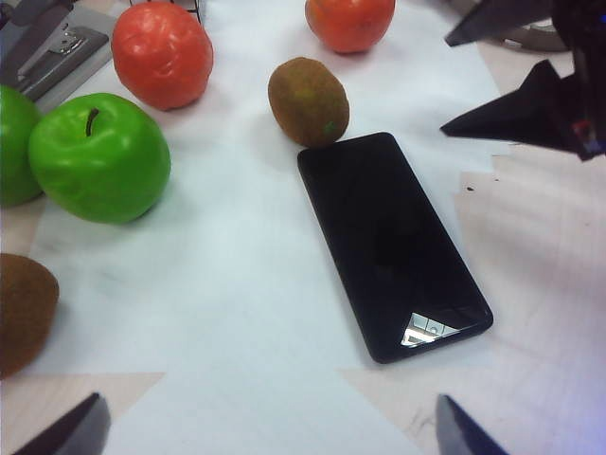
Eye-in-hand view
Input: Hey, which is nearer the camera, the fruit near x=99, y=158 or the kiwi near x=308, y=99? Use a full sentence.
Output: When the fruit near x=99, y=158 and the kiwi near x=308, y=99 are compared by distance to the camera, the closer is the fruit.
Input: With the gripper opened to 10 centimeters, will the kiwi near x=308, y=99 fit between the fingers? (yes/no)
Output: yes
Input: Find the distance between the kiwi near x=308, y=99 and the fruit near x=99, y=158. Use a full sentence.
Output: From the kiwi near x=308, y=99 to the fruit near x=99, y=158 it is 13.7 centimeters.
